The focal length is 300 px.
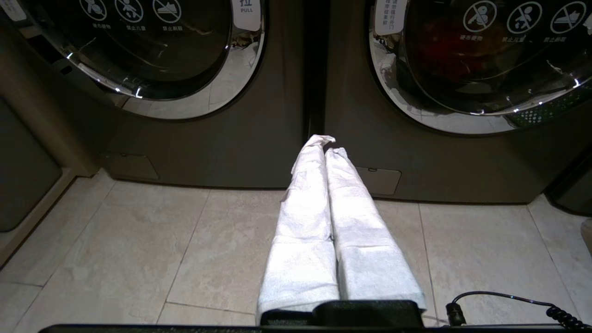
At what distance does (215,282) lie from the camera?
0.820m

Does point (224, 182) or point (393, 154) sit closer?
point (393, 154)

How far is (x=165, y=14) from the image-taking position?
2.009 ft

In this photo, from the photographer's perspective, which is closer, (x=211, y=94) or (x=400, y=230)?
(x=211, y=94)

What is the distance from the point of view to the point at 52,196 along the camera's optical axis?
98.8 centimetres

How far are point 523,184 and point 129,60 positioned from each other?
1.087 metres

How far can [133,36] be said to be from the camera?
65.4cm

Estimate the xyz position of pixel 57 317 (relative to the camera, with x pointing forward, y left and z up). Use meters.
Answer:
(0.775, 0.610, -0.382)

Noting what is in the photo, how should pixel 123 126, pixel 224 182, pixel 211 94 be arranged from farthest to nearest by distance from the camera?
pixel 224 182, pixel 123 126, pixel 211 94

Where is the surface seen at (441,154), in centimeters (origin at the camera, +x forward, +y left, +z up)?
(79.7, -38.5, 3.9)

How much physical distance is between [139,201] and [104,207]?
0.115m

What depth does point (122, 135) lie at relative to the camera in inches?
34.33

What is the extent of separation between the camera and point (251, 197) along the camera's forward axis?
1004 millimetres

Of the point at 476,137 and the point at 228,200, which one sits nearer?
the point at 476,137

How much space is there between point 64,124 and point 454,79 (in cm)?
106.2

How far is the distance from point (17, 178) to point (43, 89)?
286mm

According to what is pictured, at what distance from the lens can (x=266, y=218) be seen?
0.951 m

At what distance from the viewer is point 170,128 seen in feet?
2.736

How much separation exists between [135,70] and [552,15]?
86.3cm

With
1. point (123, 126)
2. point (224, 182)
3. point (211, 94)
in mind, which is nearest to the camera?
point (211, 94)

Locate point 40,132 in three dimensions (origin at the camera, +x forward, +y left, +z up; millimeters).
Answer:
(909, 766, 112)

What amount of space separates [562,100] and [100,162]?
1269 mm

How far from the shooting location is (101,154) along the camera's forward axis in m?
0.955
